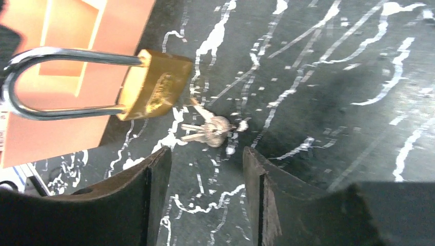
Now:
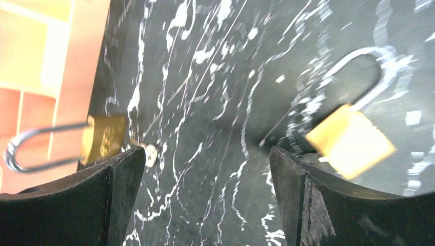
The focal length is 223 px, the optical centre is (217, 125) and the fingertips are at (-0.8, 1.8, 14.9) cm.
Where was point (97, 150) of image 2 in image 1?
[142, 103]
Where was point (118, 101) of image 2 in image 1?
[186, 34]
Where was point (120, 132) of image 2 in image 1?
[178, 84]
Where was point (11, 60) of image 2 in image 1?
out of view
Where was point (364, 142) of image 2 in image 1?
out of view
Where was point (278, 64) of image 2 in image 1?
out of view
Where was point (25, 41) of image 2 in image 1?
out of view
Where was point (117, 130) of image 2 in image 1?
[175, 81]
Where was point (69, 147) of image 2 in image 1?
[106, 87]
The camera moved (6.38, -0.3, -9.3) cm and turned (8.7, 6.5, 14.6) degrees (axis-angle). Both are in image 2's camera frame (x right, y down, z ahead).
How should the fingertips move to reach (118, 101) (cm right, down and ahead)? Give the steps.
In image 1: (186, 34)
Lens distortion: small
Without the rotation = (186, 34) rotated by (-8.7, -6.5, -14.6) degrees = (144, 83)
Parallax in x = 144 − 118 = 26 px
Pixels from centre = 144 − 217 = -73 px
Depth = (focal length × move right − pixels from centre × move ahead) / parallax = (223 × 6.38 − (-73) × (-9.3)) / 26 = (1422.74 − 678.9) / 26 = 743.84 / 26 = 28.6 cm
Right of the camera ≈ -12.8 cm
Down from the camera ≈ -3.1 cm
From the fingertips = (right, down, depth) − fingertips = (-12.8, -3.1, 28.6) − (-0.8, 1.8, 14.9) = (-12.0, -4.9, 13.7) cm
If I closed now, would that point be between the fingertips? no
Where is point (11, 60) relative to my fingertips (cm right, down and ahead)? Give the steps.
In image 1: out of view, so can't triangulate
Depth by eye ≈ 25.2 cm
Right of the camera ≈ -23.6 cm
Down from the camera ≈ -7.4 cm
From the fingertips = (right, down, depth) − fingertips = (-23.6, -7.4, 25.2) − (-0.8, 1.8, 14.9) = (-22.8, -9.2, 10.3) cm
If I closed now, would that point be between the fingertips? no
